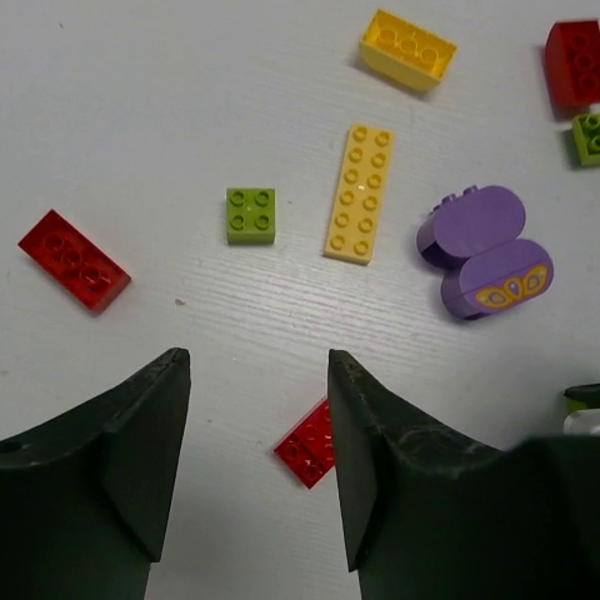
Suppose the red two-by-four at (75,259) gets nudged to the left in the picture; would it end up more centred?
no
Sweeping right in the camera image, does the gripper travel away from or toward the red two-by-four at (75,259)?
away from
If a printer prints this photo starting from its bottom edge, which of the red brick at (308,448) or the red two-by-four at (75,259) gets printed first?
the red brick
